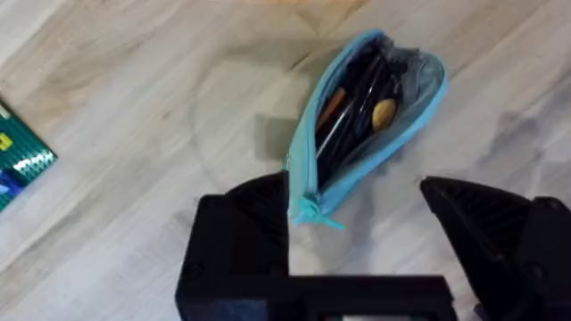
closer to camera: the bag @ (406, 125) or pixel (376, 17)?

bag @ (406, 125)

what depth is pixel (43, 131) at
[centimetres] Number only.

40.8

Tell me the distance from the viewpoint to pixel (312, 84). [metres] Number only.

0.396

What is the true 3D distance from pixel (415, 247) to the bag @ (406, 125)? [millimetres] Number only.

189

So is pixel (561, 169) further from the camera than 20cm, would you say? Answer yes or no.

Yes

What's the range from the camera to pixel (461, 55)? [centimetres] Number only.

39.0

